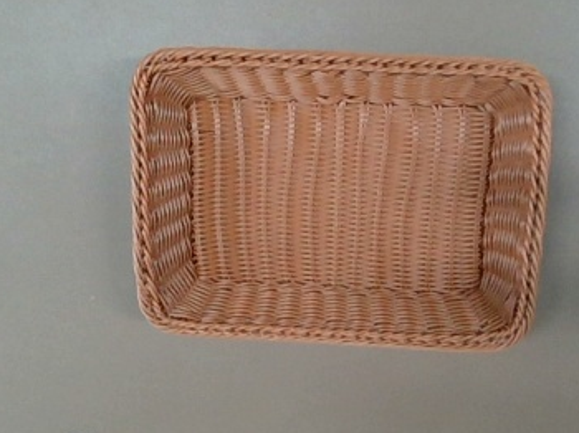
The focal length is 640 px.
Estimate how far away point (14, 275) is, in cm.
63.1
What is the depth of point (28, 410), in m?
0.659
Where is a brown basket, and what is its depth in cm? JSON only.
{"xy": [326, 195], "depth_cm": 59.8}
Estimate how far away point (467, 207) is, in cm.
59.4
